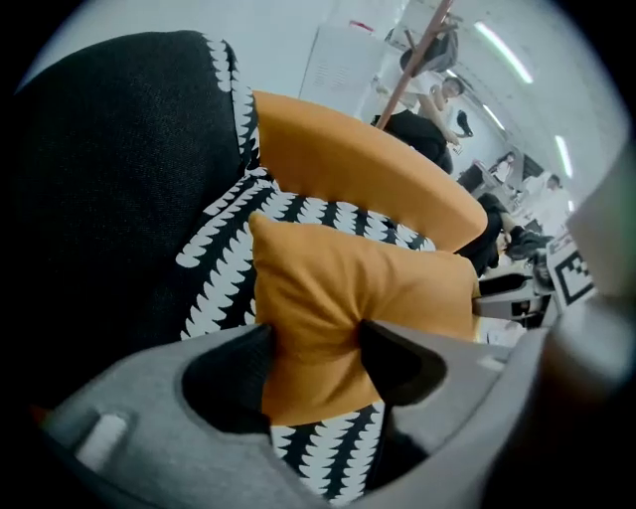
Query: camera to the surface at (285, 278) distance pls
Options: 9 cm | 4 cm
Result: 9 cm
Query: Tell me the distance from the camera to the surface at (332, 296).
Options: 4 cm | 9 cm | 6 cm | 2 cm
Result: 9 cm
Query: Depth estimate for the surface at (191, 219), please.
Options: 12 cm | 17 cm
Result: 17 cm
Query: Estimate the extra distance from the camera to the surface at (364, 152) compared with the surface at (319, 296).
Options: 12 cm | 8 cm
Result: 12 cm
